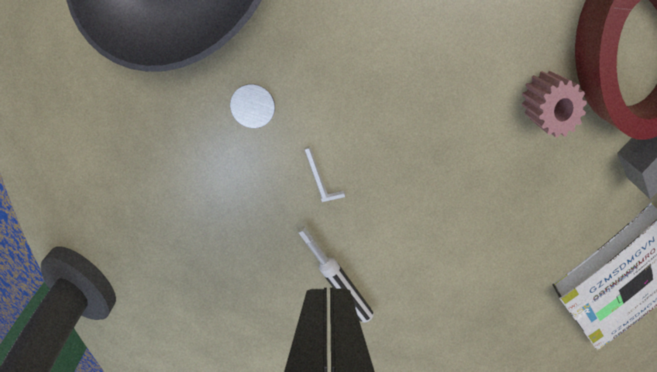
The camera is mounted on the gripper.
How far must the fingertips go to be at the screwdriver in metres? A rough figure will do. Digits only.
0.12
How far must the fingertips go to be at the book in metres? A rough figure will do. Digits only.
0.29
How far must the fingertips go to be at the block in metres? A rough figure will do. Digits only.
0.22
How far must the fingertips go to be at the hex key in metres? A rough figure will do. Digits only.
0.10
